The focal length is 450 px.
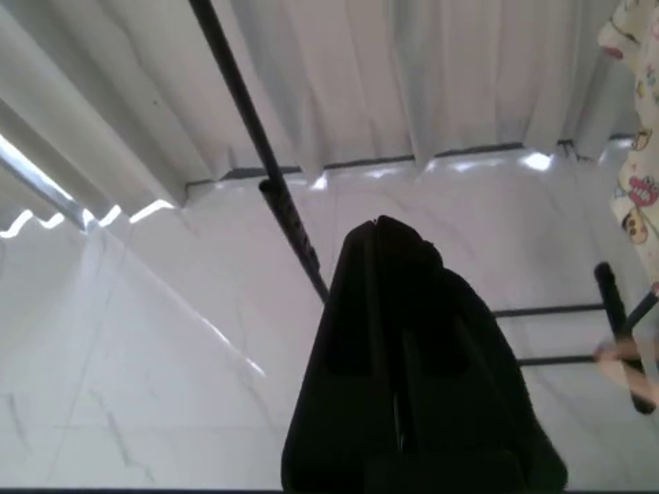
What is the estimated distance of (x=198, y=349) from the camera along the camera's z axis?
1.385 meters

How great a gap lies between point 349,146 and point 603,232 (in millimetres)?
865

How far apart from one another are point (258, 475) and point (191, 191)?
1.059 m

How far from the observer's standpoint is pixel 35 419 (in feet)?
4.440

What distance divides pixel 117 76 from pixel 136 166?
30.3 centimetres

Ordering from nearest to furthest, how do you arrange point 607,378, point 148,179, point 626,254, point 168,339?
point 607,378 < point 626,254 < point 168,339 < point 148,179

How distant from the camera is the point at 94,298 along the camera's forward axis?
1.562 meters

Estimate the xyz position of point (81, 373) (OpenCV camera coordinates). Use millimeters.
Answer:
(-778, 400, 1411)

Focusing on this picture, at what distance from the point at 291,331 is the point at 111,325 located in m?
0.621

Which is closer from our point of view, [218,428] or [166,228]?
[218,428]

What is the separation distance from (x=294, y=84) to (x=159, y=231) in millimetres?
738

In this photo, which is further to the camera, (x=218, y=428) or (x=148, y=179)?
(x=148, y=179)

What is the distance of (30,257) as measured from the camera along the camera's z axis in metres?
1.718

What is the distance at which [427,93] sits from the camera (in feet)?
4.567

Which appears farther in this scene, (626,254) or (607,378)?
(626,254)

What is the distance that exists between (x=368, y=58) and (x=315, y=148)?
0.365 metres

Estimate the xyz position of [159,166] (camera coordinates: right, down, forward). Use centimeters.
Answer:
(-60.4, -28.6, 160.7)

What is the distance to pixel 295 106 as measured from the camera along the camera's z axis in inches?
57.10

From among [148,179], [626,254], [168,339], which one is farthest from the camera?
[148,179]

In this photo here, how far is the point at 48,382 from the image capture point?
1.417 m

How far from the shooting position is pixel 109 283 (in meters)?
1.587

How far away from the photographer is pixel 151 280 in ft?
5.106

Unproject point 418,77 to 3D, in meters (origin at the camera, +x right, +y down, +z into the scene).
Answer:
(0.267, -0.510, 1.337)
